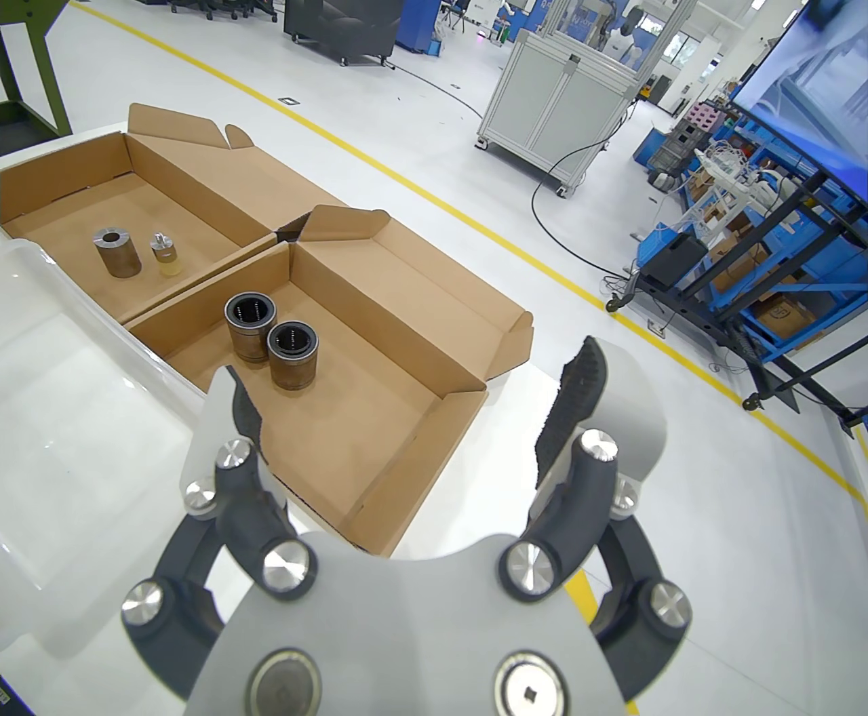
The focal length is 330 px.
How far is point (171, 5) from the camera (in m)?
2.707
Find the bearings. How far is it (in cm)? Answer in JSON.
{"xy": [290, 353], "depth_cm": 34.0}
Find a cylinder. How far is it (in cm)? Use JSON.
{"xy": [116, 253], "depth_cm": 37.3}
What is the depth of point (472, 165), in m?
2.491
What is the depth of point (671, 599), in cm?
6.3
